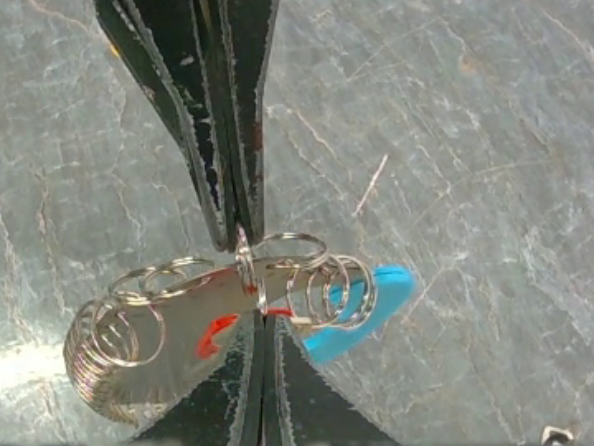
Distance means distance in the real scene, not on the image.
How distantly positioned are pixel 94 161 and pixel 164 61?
34.9 centimetres

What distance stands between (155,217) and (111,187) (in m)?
0.039

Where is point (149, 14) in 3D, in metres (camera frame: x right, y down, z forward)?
(-0.029, -0.041, 0.128)

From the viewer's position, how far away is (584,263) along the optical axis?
1.737 ft

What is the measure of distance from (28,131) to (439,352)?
335 millimetres

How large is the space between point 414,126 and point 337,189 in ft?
0.326

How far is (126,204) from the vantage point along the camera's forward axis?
1.485 ft

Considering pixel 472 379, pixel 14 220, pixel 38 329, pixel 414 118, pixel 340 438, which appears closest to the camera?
pixel 340 438

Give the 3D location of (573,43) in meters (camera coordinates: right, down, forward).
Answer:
(0.271, -0.176, 0.646)

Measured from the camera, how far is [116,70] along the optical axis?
501mm

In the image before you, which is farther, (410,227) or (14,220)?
(410,227)

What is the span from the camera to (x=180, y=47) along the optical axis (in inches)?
5.25

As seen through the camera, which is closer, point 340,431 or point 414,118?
point 340,431

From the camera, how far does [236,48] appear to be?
136 mm

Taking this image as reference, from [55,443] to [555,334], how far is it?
14.26 inches

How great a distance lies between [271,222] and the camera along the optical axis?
475 mm

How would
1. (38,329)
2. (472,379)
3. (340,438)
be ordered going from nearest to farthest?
(340,438), (38,329), (472,379)

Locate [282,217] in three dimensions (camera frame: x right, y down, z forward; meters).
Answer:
(-0.011, -0.004, 0.479)

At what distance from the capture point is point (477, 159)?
550mm

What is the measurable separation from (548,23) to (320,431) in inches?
25.87

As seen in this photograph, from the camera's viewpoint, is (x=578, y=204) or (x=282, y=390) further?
(x=578, y=204)

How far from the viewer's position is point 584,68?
2.081 ft

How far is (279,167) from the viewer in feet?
1.633
